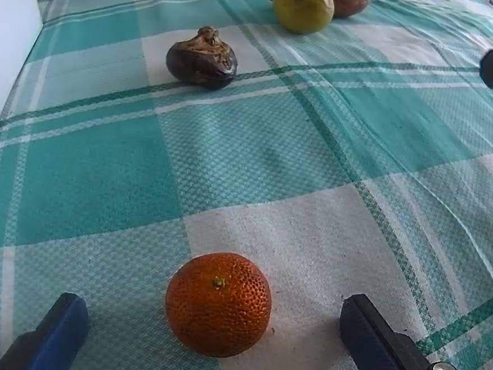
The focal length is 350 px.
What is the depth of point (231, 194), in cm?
14.6
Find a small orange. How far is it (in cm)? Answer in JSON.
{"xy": [219, 295], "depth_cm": 9.3}
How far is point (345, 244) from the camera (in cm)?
12.9
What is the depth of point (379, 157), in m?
0.159
